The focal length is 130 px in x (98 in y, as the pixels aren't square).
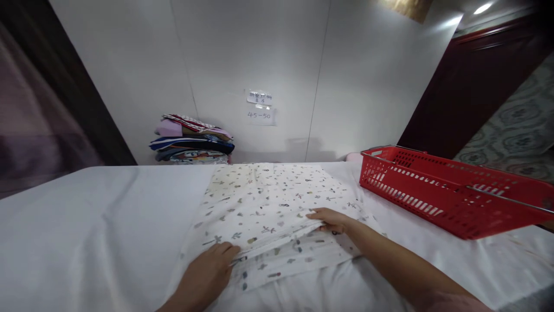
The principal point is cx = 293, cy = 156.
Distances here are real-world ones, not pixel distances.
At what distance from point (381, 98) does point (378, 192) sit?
59.01 inches

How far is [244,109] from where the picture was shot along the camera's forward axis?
113.1 cm

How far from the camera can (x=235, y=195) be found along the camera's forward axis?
51.7cm

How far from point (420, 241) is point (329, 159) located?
134.1cm

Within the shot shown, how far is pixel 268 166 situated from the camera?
2.617ft

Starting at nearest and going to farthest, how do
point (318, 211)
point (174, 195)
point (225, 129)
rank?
point (318, 211) → point (174, 195) → point (225, 129)

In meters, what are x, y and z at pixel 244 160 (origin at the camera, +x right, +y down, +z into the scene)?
(-0.504, 0.061, 1.380)

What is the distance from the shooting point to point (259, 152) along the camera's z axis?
1399 millimetres

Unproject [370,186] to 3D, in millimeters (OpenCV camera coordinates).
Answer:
(370, 191, 646)

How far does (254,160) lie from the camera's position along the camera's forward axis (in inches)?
55.51

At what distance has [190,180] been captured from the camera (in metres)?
0.618

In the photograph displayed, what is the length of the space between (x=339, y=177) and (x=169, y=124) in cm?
112.7

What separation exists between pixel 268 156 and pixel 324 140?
0.689 metres

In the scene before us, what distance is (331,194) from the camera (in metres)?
0.599

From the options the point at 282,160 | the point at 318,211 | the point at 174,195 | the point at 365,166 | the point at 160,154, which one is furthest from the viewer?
the point at 282,160

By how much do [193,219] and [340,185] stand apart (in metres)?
0.597

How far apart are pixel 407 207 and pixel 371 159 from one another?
28.6 cm

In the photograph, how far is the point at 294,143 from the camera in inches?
58.76

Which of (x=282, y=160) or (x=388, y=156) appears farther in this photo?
(x=282, y=160)

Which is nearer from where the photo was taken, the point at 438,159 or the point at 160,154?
the point at 438,159

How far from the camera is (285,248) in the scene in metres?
0.359

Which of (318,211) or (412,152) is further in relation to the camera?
(412,152)

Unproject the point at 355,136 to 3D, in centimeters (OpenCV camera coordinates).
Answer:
(75.2, -32.7, 163.1)
